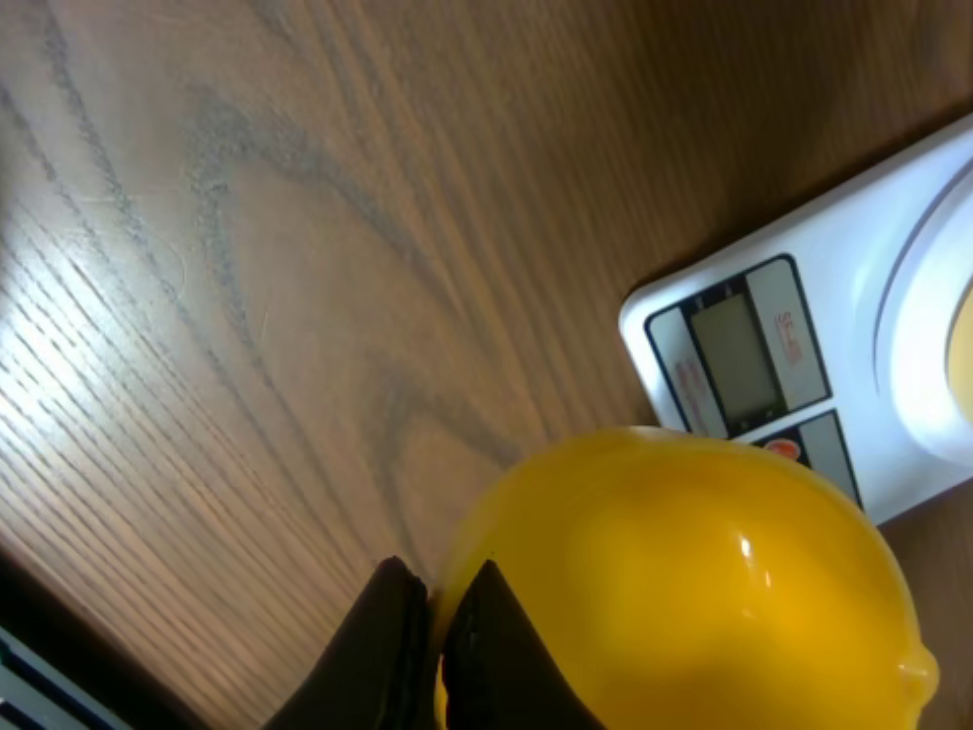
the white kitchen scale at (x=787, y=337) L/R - Right
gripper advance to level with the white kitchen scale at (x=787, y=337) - 15 cm
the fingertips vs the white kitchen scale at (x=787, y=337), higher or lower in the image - Lower
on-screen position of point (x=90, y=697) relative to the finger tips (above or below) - Below
